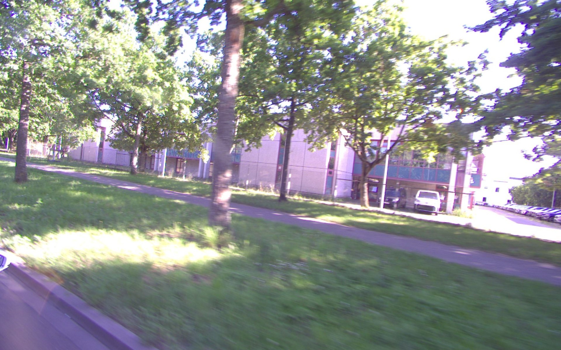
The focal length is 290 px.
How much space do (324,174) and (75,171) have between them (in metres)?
19.6

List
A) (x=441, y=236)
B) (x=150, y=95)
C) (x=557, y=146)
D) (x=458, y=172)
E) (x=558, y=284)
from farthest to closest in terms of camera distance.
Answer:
(x=458, y=172), (x=150, y=95), (x=557, y=146), (x=441, y=236), (x=558, y=284)

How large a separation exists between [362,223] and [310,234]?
3.90 metres

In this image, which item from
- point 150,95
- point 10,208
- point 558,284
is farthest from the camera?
point 150,95

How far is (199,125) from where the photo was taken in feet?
82.8

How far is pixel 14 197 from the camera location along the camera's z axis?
7.58 meters

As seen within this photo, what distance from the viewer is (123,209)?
7.63 m

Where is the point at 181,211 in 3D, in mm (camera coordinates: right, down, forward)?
(-2837, 775, 8121)

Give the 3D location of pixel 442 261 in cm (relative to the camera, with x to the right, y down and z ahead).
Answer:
(330, 155, 591)

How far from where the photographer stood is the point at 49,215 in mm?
5897

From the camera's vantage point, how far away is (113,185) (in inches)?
552

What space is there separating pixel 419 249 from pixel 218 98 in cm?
576

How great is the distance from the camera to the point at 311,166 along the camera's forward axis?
28.3 m

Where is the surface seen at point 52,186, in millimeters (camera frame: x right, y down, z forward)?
(-8265, 129, 10395)

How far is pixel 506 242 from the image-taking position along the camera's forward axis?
9.44 m

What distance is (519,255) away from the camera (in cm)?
740

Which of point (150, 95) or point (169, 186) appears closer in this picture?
point (169, 186)

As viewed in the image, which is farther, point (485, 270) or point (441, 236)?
point (441, 236)

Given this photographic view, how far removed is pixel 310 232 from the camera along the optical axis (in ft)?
23.5

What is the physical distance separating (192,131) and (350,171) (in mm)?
16521

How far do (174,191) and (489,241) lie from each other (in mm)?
12745

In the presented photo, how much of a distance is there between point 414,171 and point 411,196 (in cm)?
329

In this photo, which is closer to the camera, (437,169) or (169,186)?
(169,186)
